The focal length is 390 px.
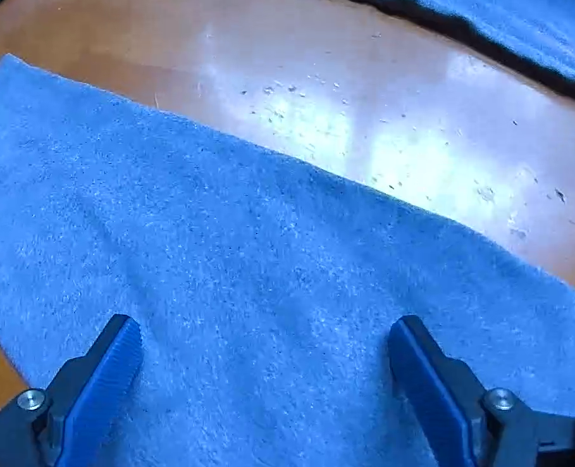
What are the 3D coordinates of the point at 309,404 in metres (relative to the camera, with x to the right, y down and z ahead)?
(0.007, 0.051, 0.108)

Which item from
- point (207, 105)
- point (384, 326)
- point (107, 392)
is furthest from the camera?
point (207, 105)

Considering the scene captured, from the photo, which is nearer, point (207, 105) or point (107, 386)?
point (107, 386)

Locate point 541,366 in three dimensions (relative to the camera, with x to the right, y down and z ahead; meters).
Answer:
(0.088, 0.047, 0.108)

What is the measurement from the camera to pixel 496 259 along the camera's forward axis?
12.2cm

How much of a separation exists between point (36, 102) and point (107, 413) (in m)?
0.16

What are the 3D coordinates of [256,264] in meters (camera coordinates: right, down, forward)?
(-0.010, 0.010, 0.126)

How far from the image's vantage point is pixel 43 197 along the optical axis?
138mm

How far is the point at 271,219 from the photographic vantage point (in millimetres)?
132

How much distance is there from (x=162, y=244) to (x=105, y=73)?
0.359ft

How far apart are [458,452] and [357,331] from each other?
0.06 metres

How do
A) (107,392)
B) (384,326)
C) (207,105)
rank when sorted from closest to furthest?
1. (107,392)
2. (384,326)
3. (207,105)

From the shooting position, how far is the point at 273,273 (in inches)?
4.91

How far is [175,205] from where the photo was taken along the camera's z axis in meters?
0.14

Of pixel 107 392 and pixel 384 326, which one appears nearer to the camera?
pixel 107 392

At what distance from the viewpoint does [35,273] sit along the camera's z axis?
124mm

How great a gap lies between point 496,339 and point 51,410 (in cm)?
12.8

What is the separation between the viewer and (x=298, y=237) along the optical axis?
0.13 metres

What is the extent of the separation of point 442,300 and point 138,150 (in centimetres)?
12.7

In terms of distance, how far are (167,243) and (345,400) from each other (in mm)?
78

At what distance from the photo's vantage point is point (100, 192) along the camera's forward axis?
13.9 centimetres

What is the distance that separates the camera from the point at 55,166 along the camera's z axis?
0.474 ft

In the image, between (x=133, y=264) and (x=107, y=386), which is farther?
(x=133, y=264)
